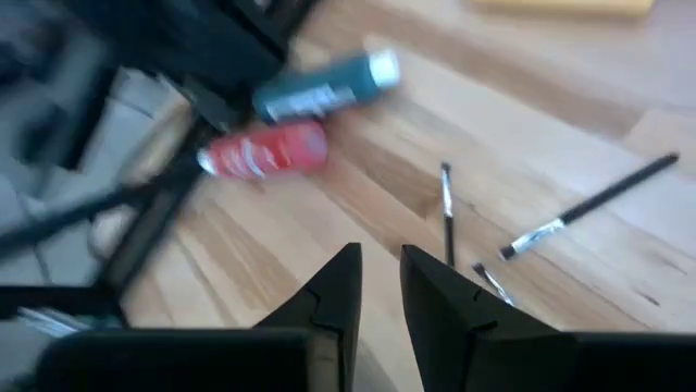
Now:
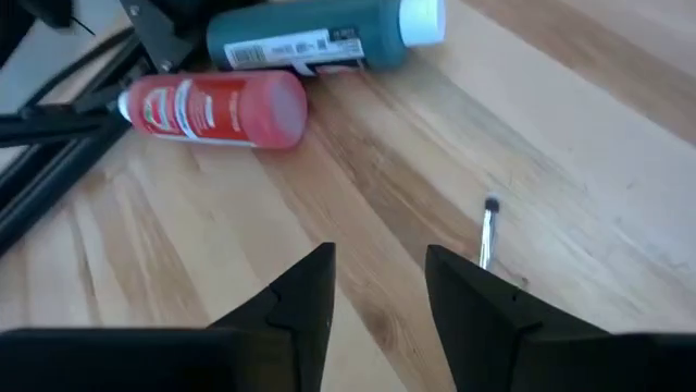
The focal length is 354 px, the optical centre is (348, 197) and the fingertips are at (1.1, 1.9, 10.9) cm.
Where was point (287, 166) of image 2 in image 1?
[323, 174]
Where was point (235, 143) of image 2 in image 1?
[288, 171]
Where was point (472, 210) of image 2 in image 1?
[437, 173]
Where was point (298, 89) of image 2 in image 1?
[320, 127]
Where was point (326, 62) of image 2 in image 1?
[333, 106]
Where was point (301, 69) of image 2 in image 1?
[319, 113]
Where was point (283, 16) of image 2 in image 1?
[302, 84]
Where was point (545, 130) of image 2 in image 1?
[469, 120]
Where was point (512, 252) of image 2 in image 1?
[462, 190]
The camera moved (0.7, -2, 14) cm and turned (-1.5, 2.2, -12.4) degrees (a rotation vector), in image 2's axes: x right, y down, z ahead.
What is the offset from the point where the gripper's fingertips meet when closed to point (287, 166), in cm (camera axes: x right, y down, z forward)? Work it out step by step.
Same point in image 1: (323, 174)
Lens distortion: small
With the camera's turn undone = (323, 174) rotated by (1.5, -2.2, 12.4) degrees = (316, 158)
Disparity in x = 316 − 287 = 29 px
Pixels from centre = 316 − 348 = -32 px
Depth = (focal length × move right − pixels from centre × move ahead) / disparity = (354 × 0.7 − (-32) × 14) / 29 = (247.8 − (-448)) / 29 = 695.8 / 29 = 24.0 cm
Right of the camera = (x − centre x) × depth / focal length = (287 − 348) × 24.0 / 354 = -4.1 cm
Down from the camera = (y − centre y) × depth / focal length = (166 − 197) × 24.0 / 354 = -2.1 cm
From the fingertips = (right, down, depth) − fingertips = (-4.1, -2.1, 24.0) − (1.1, 1.9, 10.9) = (-5.2, -4.0, 13.1) cm
Between the fingers? no
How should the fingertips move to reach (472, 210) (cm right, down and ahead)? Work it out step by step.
Same point in image 1: (437, 173)
Lens distortion: small
With the camera's turn undone = (437, 173) rotated by (1.5, -2.2, 12.4) degrees = (427, 182)
Disparity in x = 427 − 472 = -45 px
Pixels from centre = 427 − 348 = 79 px
Depth = (focal length × move right − pixels from centre × move ahead) / disparity = (354 × 0.7 − 79 × 14) / (-45) = (247.8 − 1106) / (-45) = -858.2 / (-45) = 19.1 cm
Right of the camera = (x − centre x) × depth / focal length = (472 − 348) × 19.1 / 354 = 6.7 cm
Down from the camera = (y − centre y) × depth / focal length = (210 − 197) × 19.1 / 354 = 0.7 cm
From the fingertips = (right, down, depth) − fingertips = (6.7, 0.7, 19.1) − (1.1, 1.9, 10.9) = (5.6, -1.2, 8.2) cm
Between the fingers? no
